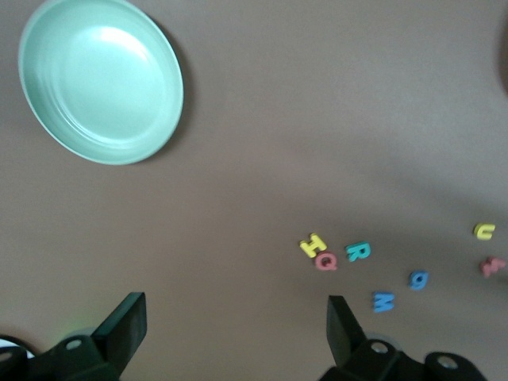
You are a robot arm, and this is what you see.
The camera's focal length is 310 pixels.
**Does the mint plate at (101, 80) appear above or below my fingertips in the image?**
The mint plate at (101, 80) appears above the fingertips in the image.

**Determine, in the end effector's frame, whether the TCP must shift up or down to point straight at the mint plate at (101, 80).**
It's up.

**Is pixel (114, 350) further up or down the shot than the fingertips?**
Pixel (114, 350) is further down in the shot.

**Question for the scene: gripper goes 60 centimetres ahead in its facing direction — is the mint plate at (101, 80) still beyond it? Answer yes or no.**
no

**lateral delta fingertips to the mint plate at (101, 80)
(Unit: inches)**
Approximately 7.5 inches left.

